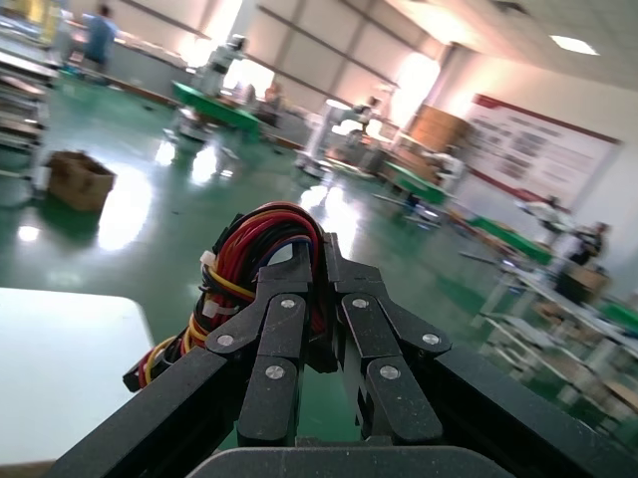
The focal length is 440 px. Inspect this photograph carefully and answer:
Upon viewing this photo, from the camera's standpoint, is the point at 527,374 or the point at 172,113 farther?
the point at 172,113

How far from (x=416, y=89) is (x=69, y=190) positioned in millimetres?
7936

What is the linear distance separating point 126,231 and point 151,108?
4.35 m

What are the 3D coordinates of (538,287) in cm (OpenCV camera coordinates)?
(216.4, 48.1, 445.6)

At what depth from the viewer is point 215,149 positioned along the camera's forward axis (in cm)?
641.7

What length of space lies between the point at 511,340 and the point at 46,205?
168.79 inches

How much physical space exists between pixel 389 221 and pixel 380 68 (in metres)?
3.44

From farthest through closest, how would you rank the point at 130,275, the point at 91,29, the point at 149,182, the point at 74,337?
the point at 91,29 > the point at 149,182 > the point at 130,275 > the point at 74,337

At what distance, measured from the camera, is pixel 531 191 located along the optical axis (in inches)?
309.35

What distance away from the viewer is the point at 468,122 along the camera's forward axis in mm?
8852

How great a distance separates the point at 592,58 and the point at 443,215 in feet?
10.97

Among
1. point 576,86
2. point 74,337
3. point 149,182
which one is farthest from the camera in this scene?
point 576,86

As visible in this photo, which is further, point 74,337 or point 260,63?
point 260,63

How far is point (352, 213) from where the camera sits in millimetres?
6860

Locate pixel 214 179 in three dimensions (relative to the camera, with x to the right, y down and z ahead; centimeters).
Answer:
(-125.9, -71.2, 515.2)

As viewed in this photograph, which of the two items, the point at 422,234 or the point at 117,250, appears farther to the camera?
the point at 422,234

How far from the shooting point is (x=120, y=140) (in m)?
4.80

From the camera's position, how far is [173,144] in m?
5.61

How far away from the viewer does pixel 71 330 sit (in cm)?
99.2

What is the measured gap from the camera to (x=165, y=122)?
20.923 ft

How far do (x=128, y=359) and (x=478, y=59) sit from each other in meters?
9.57

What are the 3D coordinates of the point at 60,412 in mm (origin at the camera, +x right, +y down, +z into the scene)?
(-504, 339, 800)

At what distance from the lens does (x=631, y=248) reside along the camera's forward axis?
674.3 centimetres
